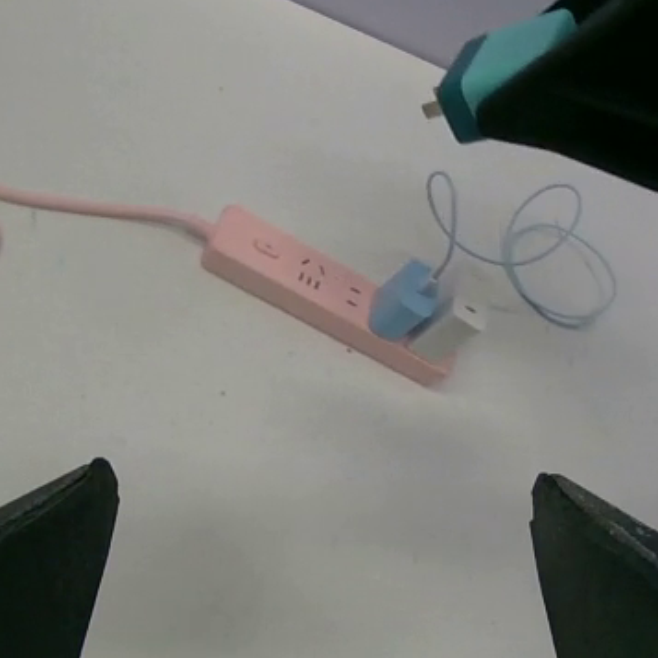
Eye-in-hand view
Name the horizontal side of the pink power strip at (x=249, y=253), as seen in the picture, where the gripper is. right
In relation to the teal plug at (x=491, y=59), is the pink power strip at (x=249, y=253) right or left in the image? left
Would getting the pink power strip at (x=249, y=253) to the teal plug at (x=491, y=59) involve moving it closer to the camera or farther from the camera? closer
With respect to the teal plug at (x=491, y=59), does the pink power strip at (x=249, y=253) appear down or up in the frame? down
